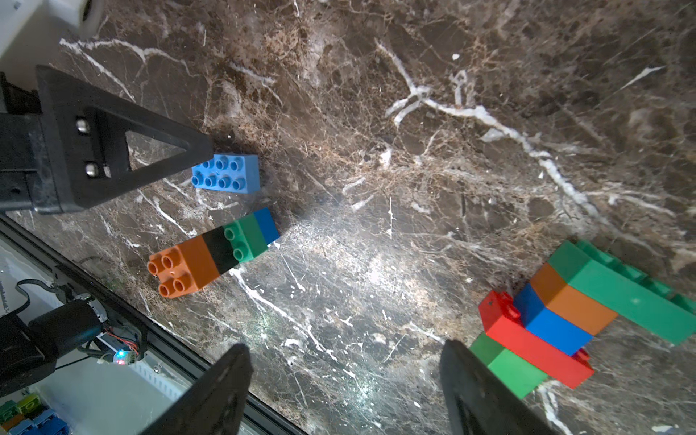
- Needed: the hand-frame displacement taking the fingertips to the loose blue brick at 226,174. In centimetres, please. Count left and up and forward as positive.
= 11.2, 2.1, 15.0
- Would moving the gripper 2 centimeters in its pointing direction leave it still before the part-built letter at 557,313?
= yes
- Does the part-built letter at 557,313 appear on the right-hand side relative to the gripper?
= yes
